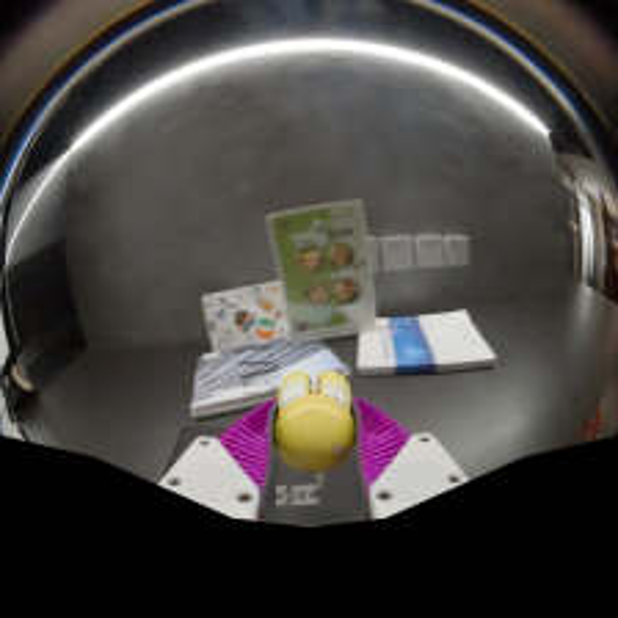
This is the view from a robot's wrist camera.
[request] How far away from the viewer does the surface at <415, 357> sit in cm?
[reply] 43.6
[request] Compute the depth of the surface at <492, 379> in camera coordinates. [cm]
[reply] 34.8
[request] Estimate how far from the lens the surface at <230, 329> is. [cm]
[reply] 59.9
[request] Please tell me the depth of the surface at <340, 473> as seen from the camera. [cm]
[reply] 24.7
[request] What's the camera's distance to the surface at <475, 349> in cm?
[reply] 41.8
[request] How far apart are the surface at <475, 241> and the surface at <415, 357> in real space, point to point in cm?
[reply] 46.2
[request] Depth estimate for the surface at <475, 241>, please. [cm]
[reply] 59.6
